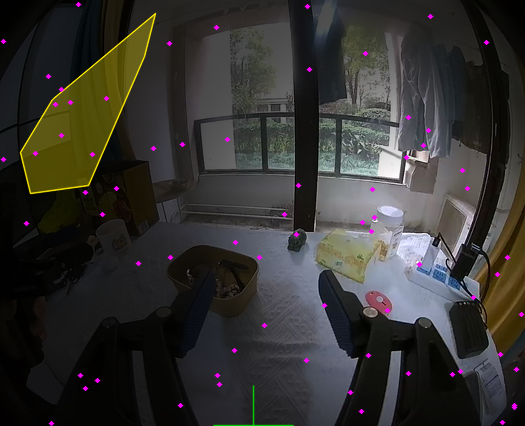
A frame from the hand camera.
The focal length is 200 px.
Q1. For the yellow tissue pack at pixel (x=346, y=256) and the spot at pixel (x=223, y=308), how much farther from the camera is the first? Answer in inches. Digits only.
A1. 3.0

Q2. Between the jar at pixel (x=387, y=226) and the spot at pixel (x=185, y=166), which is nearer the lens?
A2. jar at pixel (x=387, y=226)

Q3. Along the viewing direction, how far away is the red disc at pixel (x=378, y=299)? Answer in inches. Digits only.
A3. 11.6

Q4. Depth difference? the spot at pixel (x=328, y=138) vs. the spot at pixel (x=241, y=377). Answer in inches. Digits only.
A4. 63.0

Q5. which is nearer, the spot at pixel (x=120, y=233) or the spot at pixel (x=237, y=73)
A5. spot at pixel (x=120, y=233)

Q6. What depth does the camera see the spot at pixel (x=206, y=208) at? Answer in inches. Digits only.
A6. 90.1

